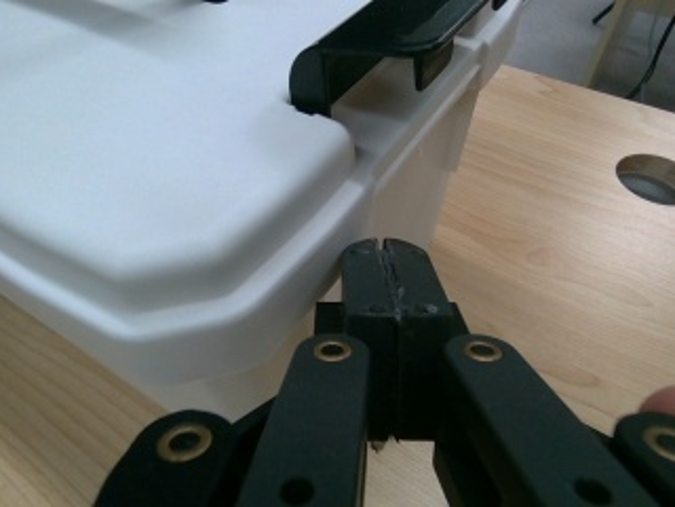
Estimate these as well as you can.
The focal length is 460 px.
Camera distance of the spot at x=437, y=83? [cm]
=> 11.2 cm.
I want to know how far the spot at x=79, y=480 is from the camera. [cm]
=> 18.6 cm.
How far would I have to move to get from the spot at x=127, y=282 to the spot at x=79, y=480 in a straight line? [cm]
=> 16.0 cm.
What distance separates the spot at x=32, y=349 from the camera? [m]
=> 0.225 m.
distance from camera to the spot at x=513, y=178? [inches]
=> 11.6 in.
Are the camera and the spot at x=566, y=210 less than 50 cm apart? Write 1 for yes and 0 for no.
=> 1
